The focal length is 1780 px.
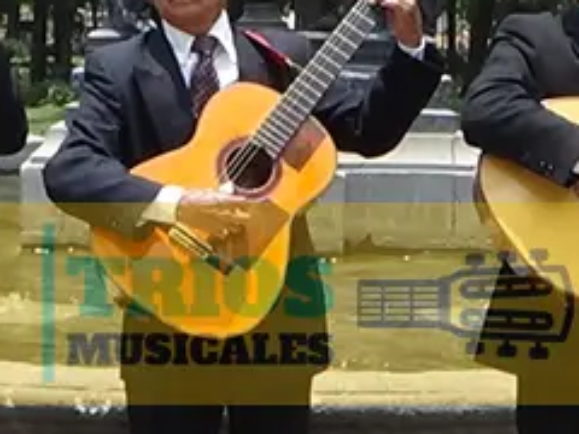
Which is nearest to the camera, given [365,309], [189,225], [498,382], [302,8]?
[189,225]

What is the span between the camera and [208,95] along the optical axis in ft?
14.1

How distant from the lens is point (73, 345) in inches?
253

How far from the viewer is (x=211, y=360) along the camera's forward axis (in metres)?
4.28

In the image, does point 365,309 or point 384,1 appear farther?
point 365,309

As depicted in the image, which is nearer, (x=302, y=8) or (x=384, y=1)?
(x=384, y=1)

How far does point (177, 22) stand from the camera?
4288 millimetres

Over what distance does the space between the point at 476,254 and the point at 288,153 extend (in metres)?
6.06

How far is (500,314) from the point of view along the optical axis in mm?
4367

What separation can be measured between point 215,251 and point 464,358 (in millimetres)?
3176

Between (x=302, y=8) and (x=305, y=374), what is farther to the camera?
(x=302, y=8)

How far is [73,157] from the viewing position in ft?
13.7

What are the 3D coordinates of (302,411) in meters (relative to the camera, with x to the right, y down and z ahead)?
(0.03, 0.48, 4.41)

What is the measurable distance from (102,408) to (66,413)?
4.3 inches

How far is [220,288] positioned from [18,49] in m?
49.0

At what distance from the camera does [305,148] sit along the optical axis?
4.18 m

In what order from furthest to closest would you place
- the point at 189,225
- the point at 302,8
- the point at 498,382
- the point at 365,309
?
the point at 302,8 > the point at 365,309 > the point at 498,382 > the point at 189,225

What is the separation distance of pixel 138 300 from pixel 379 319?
142 inches

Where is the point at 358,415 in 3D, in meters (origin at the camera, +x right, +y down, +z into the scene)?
(0.20, 0.58, 5.17)

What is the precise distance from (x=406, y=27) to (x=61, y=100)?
91.1 feet

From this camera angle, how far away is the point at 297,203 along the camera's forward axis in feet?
13.6

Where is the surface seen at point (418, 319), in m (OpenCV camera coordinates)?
(0.57, 0.46, 7.91)

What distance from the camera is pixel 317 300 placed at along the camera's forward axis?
14.5 feet
